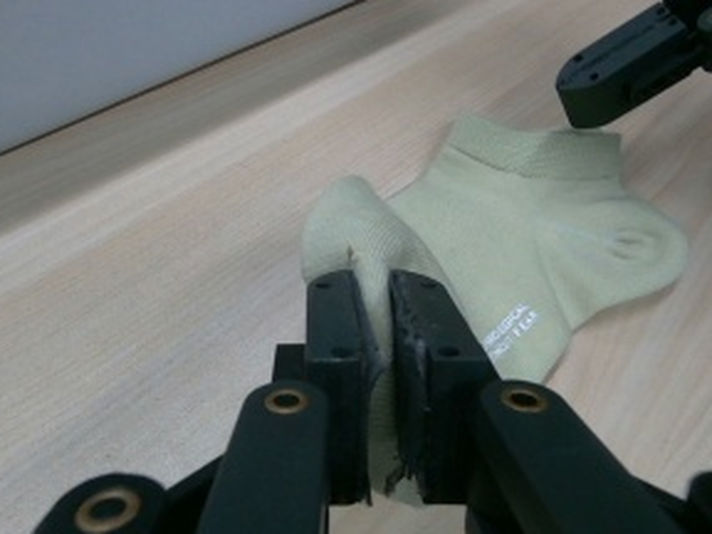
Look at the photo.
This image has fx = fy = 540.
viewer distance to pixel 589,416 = 17cm
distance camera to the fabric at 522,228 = 20cm
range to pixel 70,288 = 16cm
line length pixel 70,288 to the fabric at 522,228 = 16cm
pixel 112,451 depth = 14cm
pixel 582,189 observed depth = 22cm
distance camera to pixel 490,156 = 22cm
